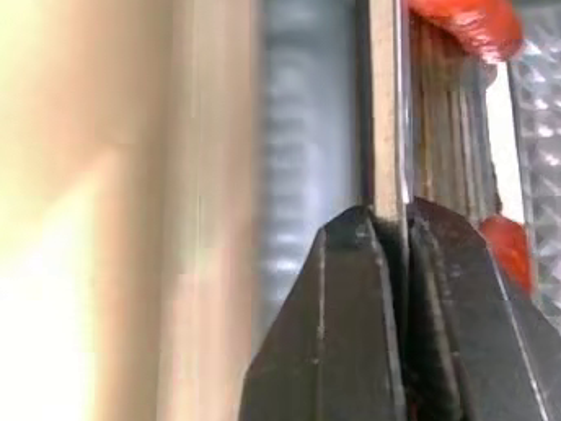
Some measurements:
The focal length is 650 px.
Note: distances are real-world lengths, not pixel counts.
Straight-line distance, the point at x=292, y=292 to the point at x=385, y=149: 2.6 cm.
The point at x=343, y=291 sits 7.2 cm from the camera.
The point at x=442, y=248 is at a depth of 7.5 cm.
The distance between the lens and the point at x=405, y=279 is 8.0 cm.
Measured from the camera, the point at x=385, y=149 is 8.8 cm away.
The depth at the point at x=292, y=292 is 7.5 cm.
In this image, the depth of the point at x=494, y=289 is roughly 7.0 cm.
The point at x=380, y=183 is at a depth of 8.7 cm.
